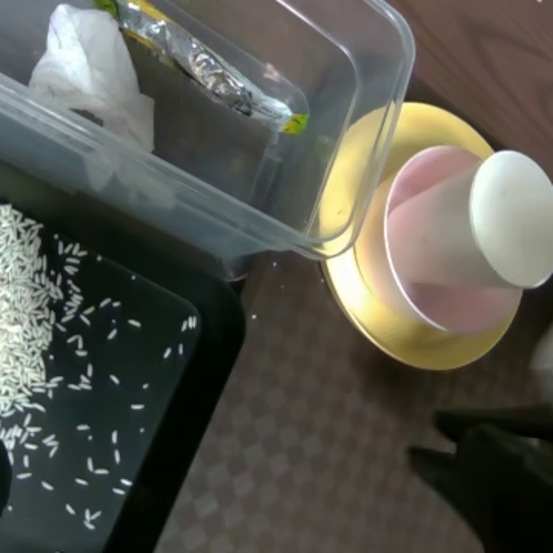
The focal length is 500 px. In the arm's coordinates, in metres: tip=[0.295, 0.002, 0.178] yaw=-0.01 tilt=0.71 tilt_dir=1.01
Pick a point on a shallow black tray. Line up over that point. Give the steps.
Shallow black tray: pixel (166, 291)
Going straight down, the gripper lands at: (82, 383)
Offset right in the image ~ 0.043 m
Offset up in the image ~ 0.050 m
Image right, in the arm's axes = (cos(yaw), sin(yaw)) = (cos(-0.01), sin(-0.01)) = (1.000, -0.010)
Image up, in the arm's axes = (-sin(yaw), cos(yaw)) = (0.010, 1.000)
Move = offset right * image right + offset up * image up = 0.043 * (1.000, -0.010) + 0.050 * (0.010, 1.000) = (0.043, 0.050) m
Goal = tip + move = (0.295, 0.002) + (0.043, 0.050) = (0.338, 0.052) m
Length of the move = sqrt(0.043**2 + 0.050**2) = 0.066 m
Already lined up (within 0.02 m)? 0.066 >= 0.02, so no
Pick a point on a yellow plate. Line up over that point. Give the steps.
Yellow plate: pixel (435, 351)
Going straight down, the gripper lands at: (82, 383)
Offset right in the image ~ 0.232 m
Offset up in the image ~ 0.017 m
Image right, in the arm's axes = (cos(yaw), sin(yaw)) = (cos(-0.01), sin(-0.01)) = (1.000, -0.010)
Image up, in the arm's axes = (-sin(yaw), cos(yaw)) = (0.010, 1.000)
Move = offset right * image right + offset up * image up = 0.232 * (1.000, -0.010) + 0.017 * (0.010, 1.000) = (0.232, 0.015) m
Goal = tip + move = (0.295, 0.002) + (0.232, 0.015) = (0.527, 0.017) m
Length of the move = sqrt(0.232**2 + 0.015**2) = 0.232 m
Already lined up (within 0.02 m)? 0.232 >= 0.02, so no
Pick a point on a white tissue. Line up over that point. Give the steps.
White tissue: pixel (83, 76)
Going straight down, the gripper lands at: (82, 383)
Offset right in the image ~ -0.012 m
Offset up in the image ~ 0.155 m
Image right, in the arm's axes = (cos(yaw), sin(yaw)) = (cos(-0.01), sin(-0.01)) = (1.000, -0.010)
Image up, in the arm's axes = (-sin(yaw), cos(yaw)) = (0.010, 1.000)
Move = offset right * image right + offset up * image up = -0.012 * (1.000, -0.010) + 0.155 * (0.010, 1.000) = (-0.010, 0.155) m
Goal = tip + move = (0.295, 0.002) + (-0.010, 0.155) = (0.285, 0.157) m
Length of the move = sqrt((-0.010)**2 + 0.155**2) = 0.155 m
Already lined up (within 0.02 m)? 0.155 >= 0.02, so no
